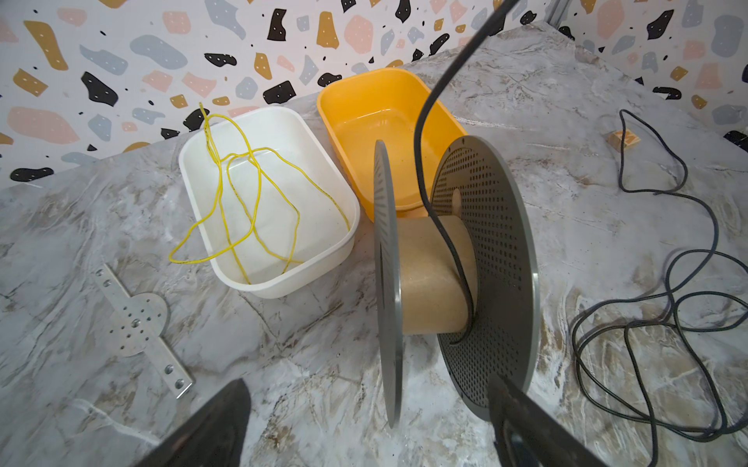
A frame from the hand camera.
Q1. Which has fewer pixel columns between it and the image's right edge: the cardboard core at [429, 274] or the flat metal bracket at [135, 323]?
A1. The cardboard core

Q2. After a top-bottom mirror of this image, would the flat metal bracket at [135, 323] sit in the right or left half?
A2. Left

